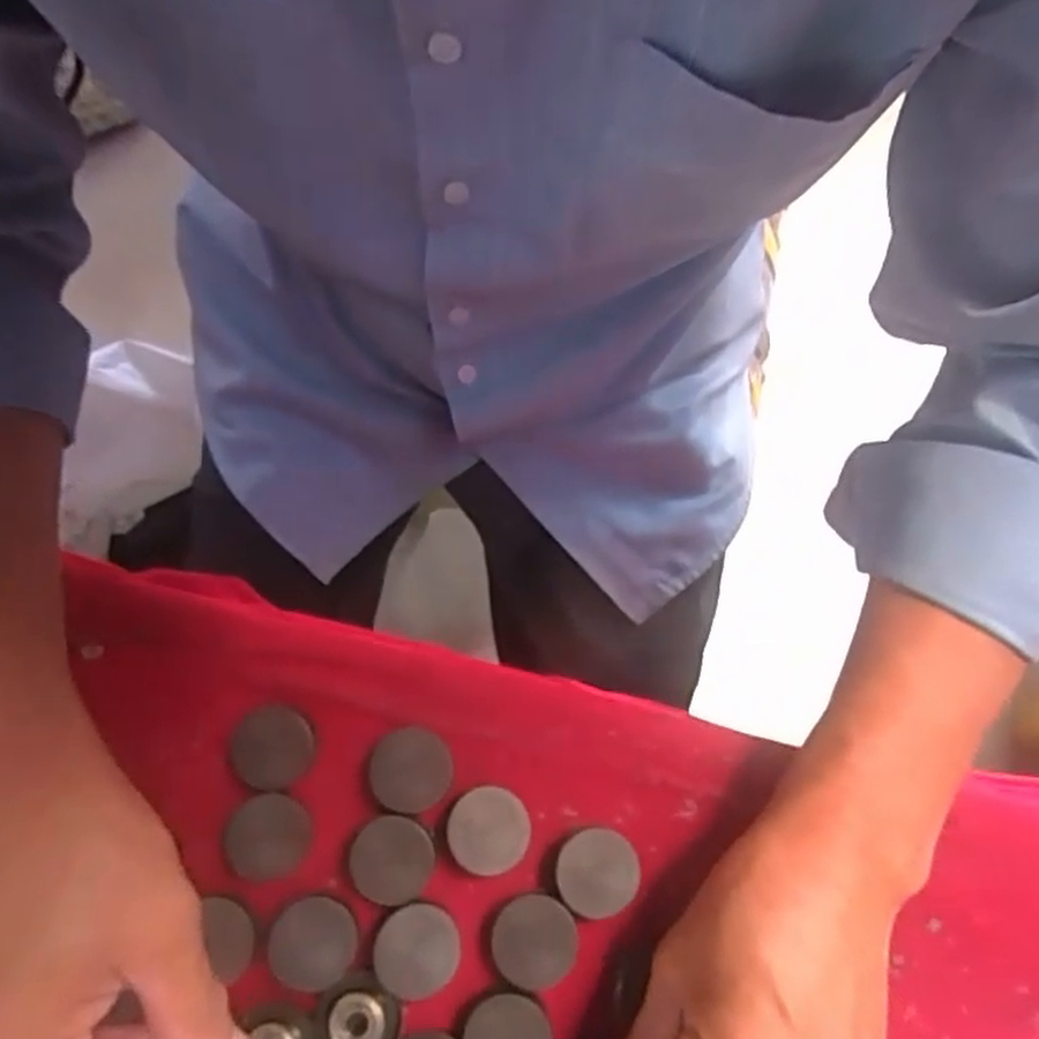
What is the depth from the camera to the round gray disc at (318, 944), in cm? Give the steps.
Edges: (314, 895), (313, 993)
Physical size across the line of sight ~ 3.7 cm
Size in pixels = sqrt((314 - 313)**2 + (993 - 895)**2) = 98 px
Focal length ~ 830 px
Distance = focal length * physical size / size in pixels = 830 * 3.7 / 98 = 31.3 cm
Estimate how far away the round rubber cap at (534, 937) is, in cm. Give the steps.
Edges: (534, 893), (534, 992)
Physical size across the line of sight ~ 3.8 cm
Size in pixels = 992 - 893 = 99 px
Distance = focal length * physical size / size in pixels = 830 * 3.8 / 99 = 31.9 cm
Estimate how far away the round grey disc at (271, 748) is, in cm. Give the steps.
Edges: (228, 748), (315, 748)
Physical size across the line of sight ~ 3.6 cm
Size in pixels = 315 - 228 = 87 px
Distance = focal length * physical size / size in pixels = 830 * 3.6 / 87 = 34.3 cm
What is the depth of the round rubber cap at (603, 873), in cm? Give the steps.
Edges: (597, 826), (597, 920)
Physical size across the line of sight ~ 3.7 cm
Size in pixels = 920 - 826 = 94 px
Distance = focal length * physical size / size in pixels = 830 * 3.7 / 94 = 32.7 cm
